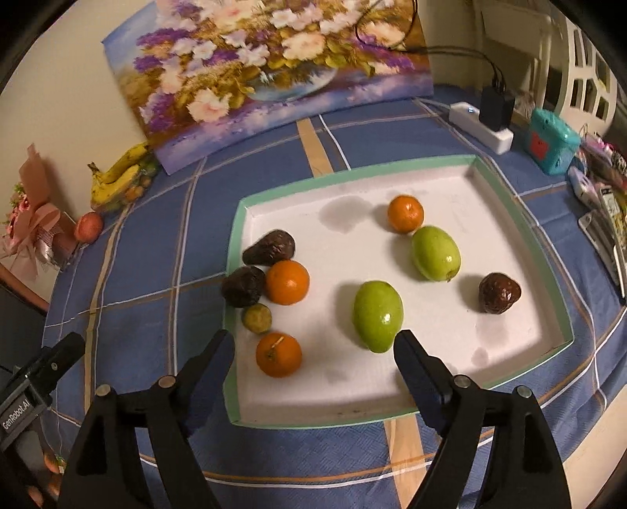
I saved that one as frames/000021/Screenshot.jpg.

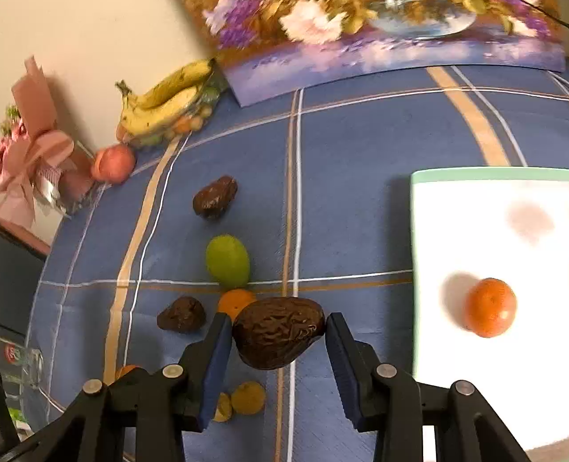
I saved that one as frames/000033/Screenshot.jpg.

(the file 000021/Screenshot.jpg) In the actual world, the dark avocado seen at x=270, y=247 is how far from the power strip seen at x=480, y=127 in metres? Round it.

About 0.35 metres.

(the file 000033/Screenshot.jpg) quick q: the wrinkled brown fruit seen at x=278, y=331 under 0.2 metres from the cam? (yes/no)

Yes.

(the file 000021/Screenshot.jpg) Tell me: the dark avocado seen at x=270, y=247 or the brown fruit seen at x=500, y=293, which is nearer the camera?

the brown fruit

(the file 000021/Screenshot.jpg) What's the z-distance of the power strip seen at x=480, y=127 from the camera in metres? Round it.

I'd say 0.25 metres.

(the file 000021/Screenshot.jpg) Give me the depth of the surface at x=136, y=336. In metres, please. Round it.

Roughly 0.24 metres.

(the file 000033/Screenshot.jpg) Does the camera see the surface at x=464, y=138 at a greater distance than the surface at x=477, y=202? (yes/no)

Yes.

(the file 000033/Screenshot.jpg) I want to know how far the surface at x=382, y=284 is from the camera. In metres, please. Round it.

About 0.19 metres.

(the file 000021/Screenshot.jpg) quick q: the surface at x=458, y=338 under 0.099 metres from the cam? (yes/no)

No.

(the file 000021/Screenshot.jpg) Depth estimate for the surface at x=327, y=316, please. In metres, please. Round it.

0.20 metres.

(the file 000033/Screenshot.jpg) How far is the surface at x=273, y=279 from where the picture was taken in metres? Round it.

The depth is 0.22 metres.

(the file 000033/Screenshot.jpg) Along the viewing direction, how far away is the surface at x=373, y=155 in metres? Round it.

Depth: 0.25 metres.

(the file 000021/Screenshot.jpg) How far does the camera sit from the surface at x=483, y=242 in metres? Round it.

Maybe 0.19 metres.

